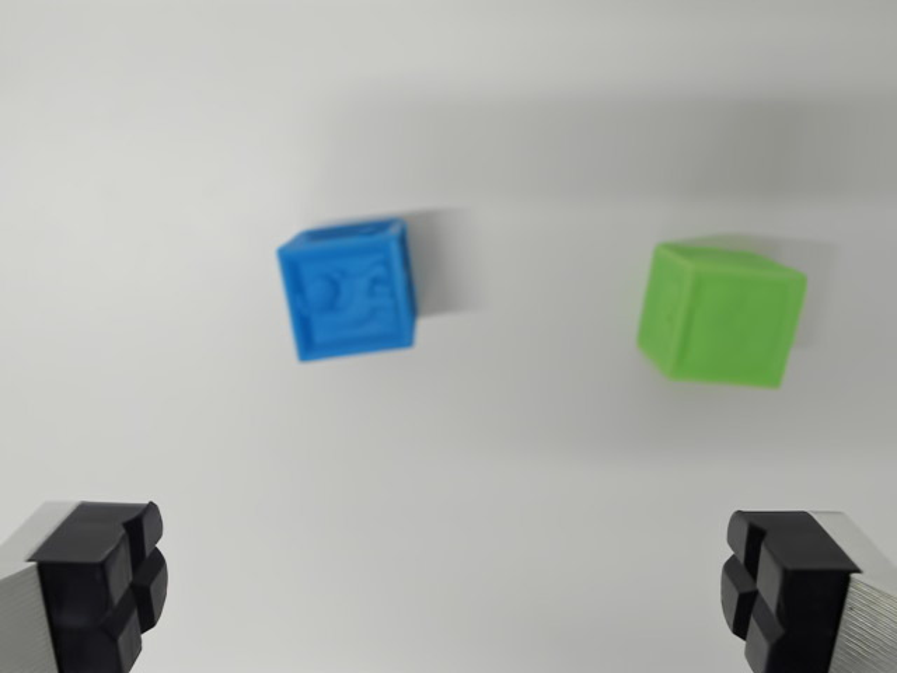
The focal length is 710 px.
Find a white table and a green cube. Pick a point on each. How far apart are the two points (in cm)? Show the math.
White table: at (449, 112), depth ~ 34.9 cm
Green cube: at (718, 313), depth ~ 32.3 cm
Offset across the image ~ 15.8 cm
Depth offset = 34.9 - 32.3 = 2.6 cm
Distance = sqrt(offset across the image**2 + depth offset**2) = sqrt(15.8**2 + 2.6**2) = 16.0 cm
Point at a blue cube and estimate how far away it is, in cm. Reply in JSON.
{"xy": [348, 288], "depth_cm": 32.3}
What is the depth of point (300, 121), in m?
0.348
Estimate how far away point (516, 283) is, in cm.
37.2
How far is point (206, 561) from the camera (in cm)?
41.2
